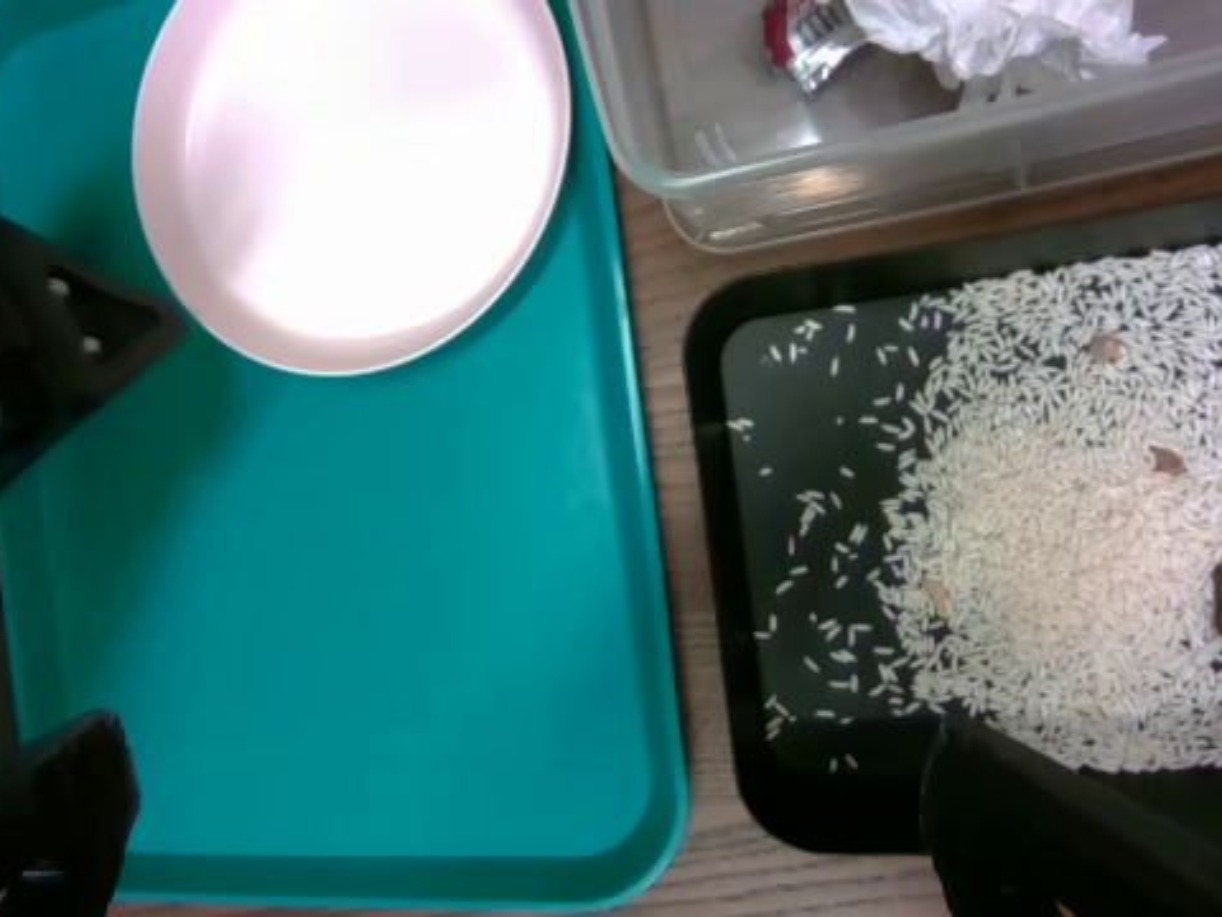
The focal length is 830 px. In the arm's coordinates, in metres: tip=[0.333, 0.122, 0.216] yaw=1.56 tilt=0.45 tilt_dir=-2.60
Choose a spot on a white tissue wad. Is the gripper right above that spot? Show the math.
White tissue wad: pixel (1004, 47)
Going straight down, the gripper lands at: (674, 524)
Gap right in the image ≈ 0.091 m
Gap up in the image ≈ 0.141 m
Image right, in the arm's axes = (cos(yaw), sin(yaw)) = (cos(1.56), sin(1.56)) = (0.011, 1.000)
Image up, in the arm's axes = (-sin(yaw), cos(yaw)) = (-1.000, 0.011)
Move = gap right · image right + gap up · image up = 0.091 · (0.011, 1.000) + 0.141 · (-1.000, 0.011) = (-0.140, 0.093) m
Goal = tip + move = (0.333, 0.122) + (-0.140, 0.093) = (0.193, 0.215) m
Distance to move = √((-0.140)² + 0.093²) = 0.168 m
Lined up (within 0.02 m)? 0.168 ≥ 0.02, so no
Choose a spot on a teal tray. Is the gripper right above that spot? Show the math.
Teal tray: pixel (332, 564)
Going straight down, the gripper lands at: (674, 524)
Gap right in the image ≈ -0.142 m
Gap up in the image ≈ -0.024 m
Image right, in the arm's axes = (cos(yaw), sin(yaw)) = (cos(1.56), sin(1.56)) = (0.011, 1.000)
Image up, in the arm's axes = (-sin(yaw), cos(yaw)) = (-1.000, 0.011)
Move = gap right · image right + gap up · image up = -0.142 · (0.011, 1.000) + (-0.024) · (-1.000, 0.011) = (0.022, -0.142) m
Goal = tip + move = (0.333, 0.122) + (0.022, -0.142) = (0.355, -0.020) m
Distance to move = √(0.022² + (-0.142)²) = 0.144 m
Lined up (within 0.02 m)? 0.144 ≥ 0.02, so no
